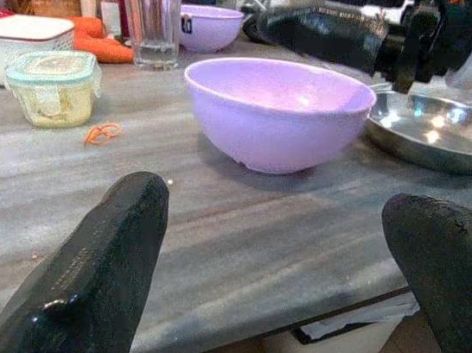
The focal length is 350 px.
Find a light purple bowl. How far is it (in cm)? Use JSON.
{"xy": [274, 112], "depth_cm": 21.3}
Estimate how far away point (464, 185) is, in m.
0.29
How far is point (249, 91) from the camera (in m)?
0.32
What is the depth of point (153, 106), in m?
0.37
